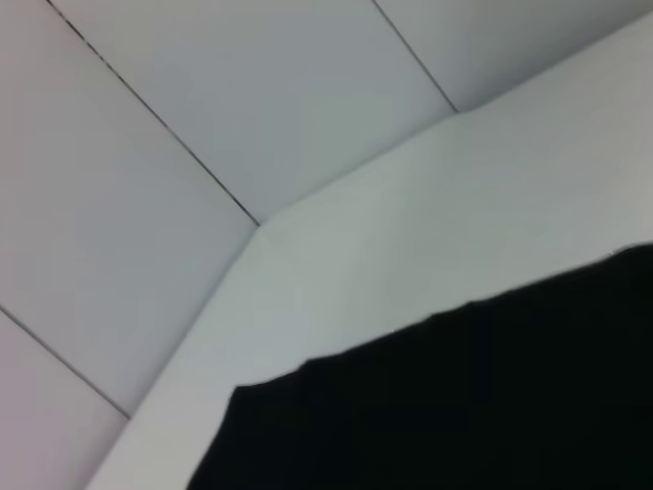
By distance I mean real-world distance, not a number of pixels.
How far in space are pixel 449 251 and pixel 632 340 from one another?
0.872 feet

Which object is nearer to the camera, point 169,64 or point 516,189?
point 516,189

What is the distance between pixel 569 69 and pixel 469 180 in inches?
7.13

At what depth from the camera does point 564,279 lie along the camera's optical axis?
542 millimetres

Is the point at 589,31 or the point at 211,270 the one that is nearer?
the point at 589,31

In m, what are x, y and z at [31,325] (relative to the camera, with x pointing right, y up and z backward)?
(-0.361, -0.098, -0.922)

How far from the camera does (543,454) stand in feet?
1.422

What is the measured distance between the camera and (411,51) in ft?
3.089

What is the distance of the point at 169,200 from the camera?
110.7cm

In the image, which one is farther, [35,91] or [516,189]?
[35,91]

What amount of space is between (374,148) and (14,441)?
0.592 m

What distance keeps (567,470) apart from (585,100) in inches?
17.69

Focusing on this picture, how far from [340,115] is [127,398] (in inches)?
18.71

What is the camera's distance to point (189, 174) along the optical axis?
114.4 cm

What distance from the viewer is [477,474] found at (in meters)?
0.458

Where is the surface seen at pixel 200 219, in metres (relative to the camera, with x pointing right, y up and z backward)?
(-0.192, 0.040, -1.137)

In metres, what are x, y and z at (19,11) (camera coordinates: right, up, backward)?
(-0.415, 0.316, -1.014)

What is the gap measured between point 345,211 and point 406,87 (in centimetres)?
18.2

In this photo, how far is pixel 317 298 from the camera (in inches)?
32.77

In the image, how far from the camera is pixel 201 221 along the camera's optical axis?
1.138m

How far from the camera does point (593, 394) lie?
17.37 inches

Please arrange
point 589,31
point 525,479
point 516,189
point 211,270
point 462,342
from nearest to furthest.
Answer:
1. point 525,479
2. point 462,342
3. point 516,189
4. point 589,31
5. point 211,270

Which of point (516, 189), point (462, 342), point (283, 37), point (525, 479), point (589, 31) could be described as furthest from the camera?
point (283, 37)
